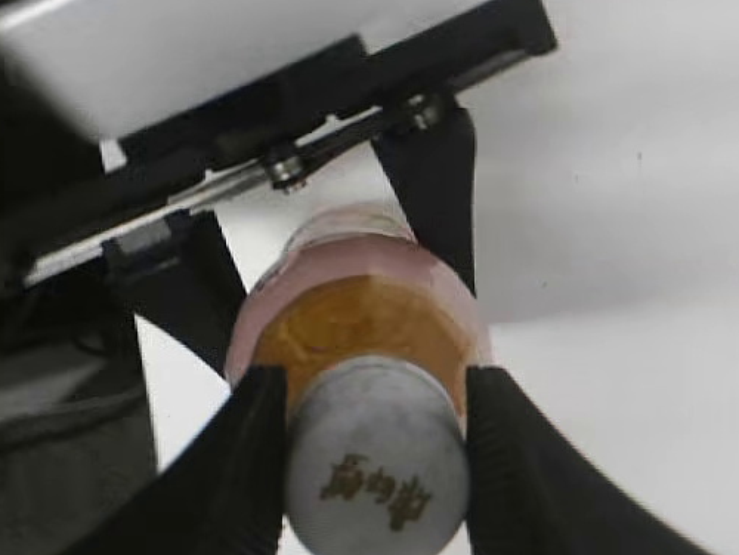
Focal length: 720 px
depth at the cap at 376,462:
0.103 m.
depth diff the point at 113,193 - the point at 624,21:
-0.131 m.
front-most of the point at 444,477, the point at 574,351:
The point at 444,477.
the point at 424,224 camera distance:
0.181 m.
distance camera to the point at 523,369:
0.320 m.
